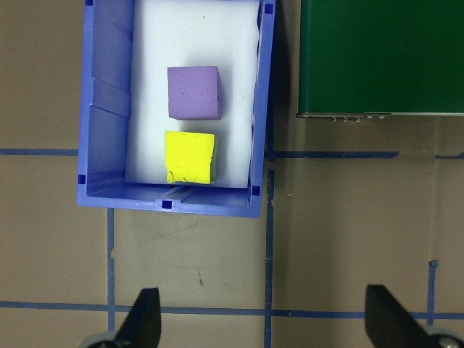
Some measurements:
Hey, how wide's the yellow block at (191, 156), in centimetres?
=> Looks like 6.1 cm.
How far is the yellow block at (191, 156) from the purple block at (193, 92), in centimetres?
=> roughly 7.9 cm
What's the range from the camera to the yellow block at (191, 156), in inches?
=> Roughly 16.3 in from the viewpoint.
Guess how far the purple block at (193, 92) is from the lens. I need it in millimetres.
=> Looks like 411 mm.
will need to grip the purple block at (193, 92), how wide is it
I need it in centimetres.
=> I'd say 6.3 cm.
